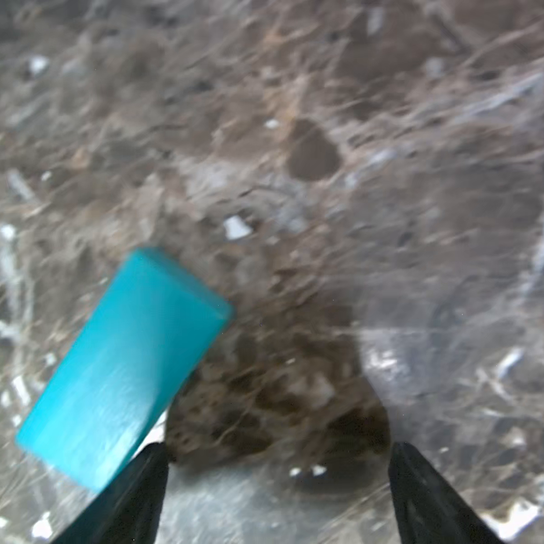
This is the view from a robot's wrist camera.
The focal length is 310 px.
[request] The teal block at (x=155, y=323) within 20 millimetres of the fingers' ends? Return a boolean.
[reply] False
